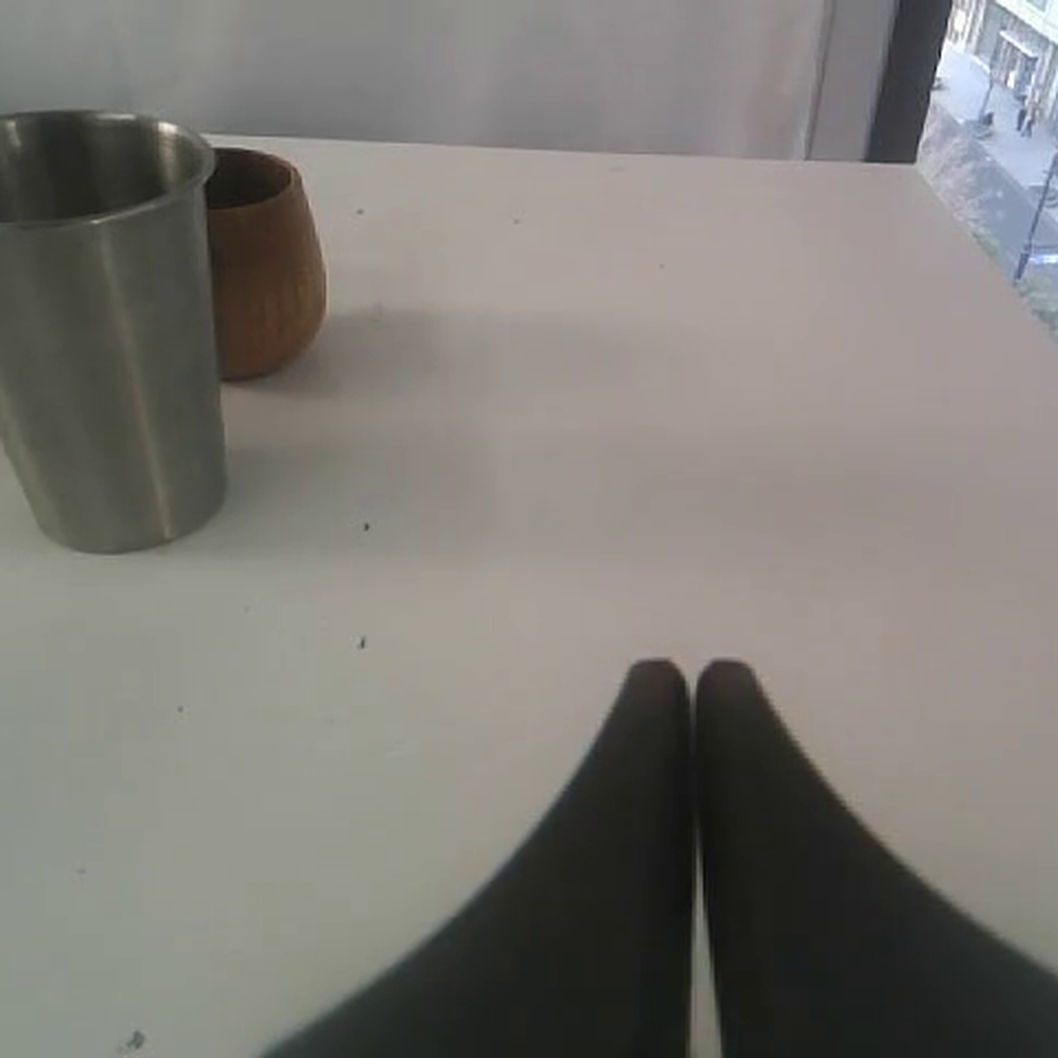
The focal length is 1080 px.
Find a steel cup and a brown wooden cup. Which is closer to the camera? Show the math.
Steel cup: at (98, 325), depth ~ 33.2 cm
Brown wooden cup: at (265, 258), depth ~ 45.2 cm
Comparison: 33.2 < 45.2
Closer: steel cup
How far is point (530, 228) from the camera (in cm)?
66.6
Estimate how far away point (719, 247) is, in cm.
67.5
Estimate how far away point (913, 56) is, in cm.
87.2
